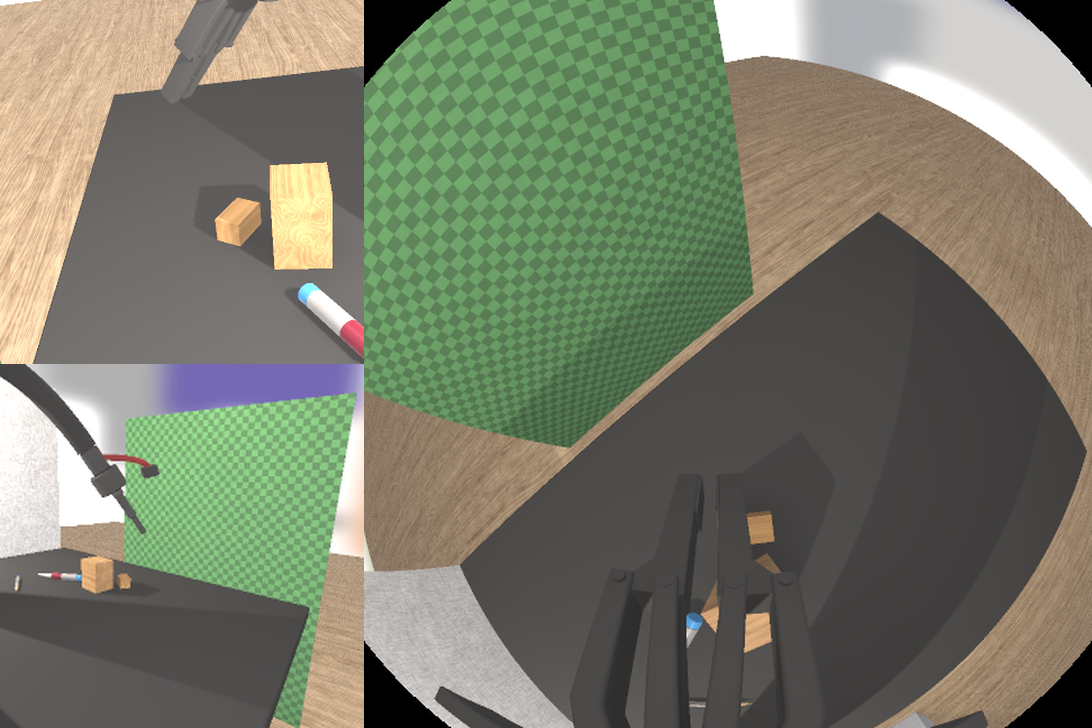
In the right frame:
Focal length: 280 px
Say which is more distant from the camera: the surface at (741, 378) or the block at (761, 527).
The surface at (741, 378)
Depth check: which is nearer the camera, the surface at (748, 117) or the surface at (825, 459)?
The surface at (825, 459)
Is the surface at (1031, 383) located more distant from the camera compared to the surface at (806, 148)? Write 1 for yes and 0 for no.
0
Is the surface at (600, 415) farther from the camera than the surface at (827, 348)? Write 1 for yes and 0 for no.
1
